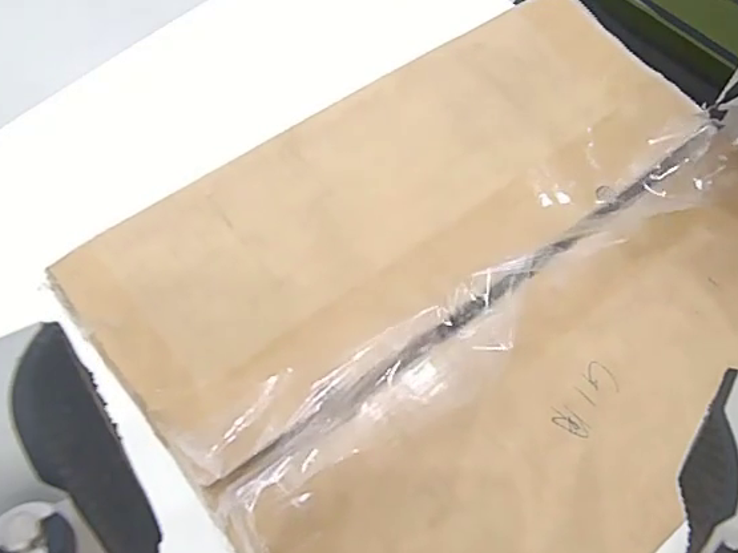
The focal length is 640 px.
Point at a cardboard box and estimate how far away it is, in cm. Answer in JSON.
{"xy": [431, 344], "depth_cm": 26.4}
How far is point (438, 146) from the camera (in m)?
0.30
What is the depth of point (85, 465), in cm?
9.4
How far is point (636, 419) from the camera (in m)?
0.27
